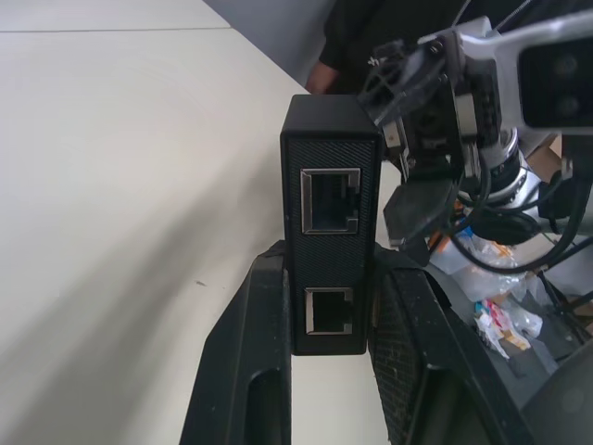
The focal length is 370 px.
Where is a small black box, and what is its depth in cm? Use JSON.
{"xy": [330, 141], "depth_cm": 7.4}
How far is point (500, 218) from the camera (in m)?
0.312
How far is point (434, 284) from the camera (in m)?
0.079
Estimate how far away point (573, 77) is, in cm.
14.2
